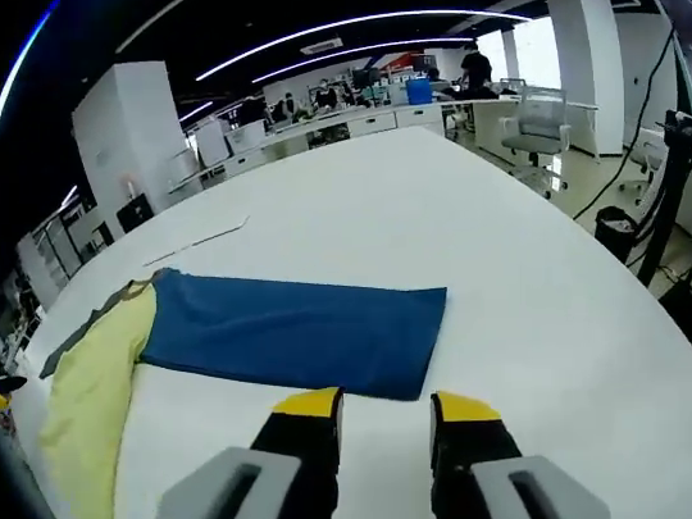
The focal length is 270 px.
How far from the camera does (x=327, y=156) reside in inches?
28.96

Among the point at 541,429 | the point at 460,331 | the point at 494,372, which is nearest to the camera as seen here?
the point at 541,429

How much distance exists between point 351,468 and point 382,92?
6.00 meters

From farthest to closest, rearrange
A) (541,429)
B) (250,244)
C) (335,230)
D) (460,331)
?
(250,244)
(335,230)
(460,331)
(541,429)

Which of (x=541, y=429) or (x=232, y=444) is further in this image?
(x=232, y=444)

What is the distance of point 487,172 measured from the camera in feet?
1.19

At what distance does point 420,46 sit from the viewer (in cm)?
468.9

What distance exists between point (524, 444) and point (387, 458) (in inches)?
2.76

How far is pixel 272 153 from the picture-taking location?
2.37 m

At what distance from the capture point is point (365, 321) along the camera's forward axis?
0.625 feet

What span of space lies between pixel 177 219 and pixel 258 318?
0.72 meters

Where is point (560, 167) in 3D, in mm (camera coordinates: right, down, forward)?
(2255, -1024, 2096)

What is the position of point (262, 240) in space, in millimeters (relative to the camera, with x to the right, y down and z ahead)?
(-121, -27, 376)

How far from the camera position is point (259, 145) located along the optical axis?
7.014 ft

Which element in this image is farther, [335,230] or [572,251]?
[335,230]

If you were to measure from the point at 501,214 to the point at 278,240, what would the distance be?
0.28 meters

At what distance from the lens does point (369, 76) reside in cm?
473.4

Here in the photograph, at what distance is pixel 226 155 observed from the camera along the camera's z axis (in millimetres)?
2195

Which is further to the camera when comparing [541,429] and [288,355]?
[288,355]

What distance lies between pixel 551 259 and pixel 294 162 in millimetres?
791

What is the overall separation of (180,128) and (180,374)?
365.5 centimetres

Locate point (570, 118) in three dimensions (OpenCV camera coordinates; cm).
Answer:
(277.0, -185.4, 218.4)

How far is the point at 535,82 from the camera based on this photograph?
3.12 m
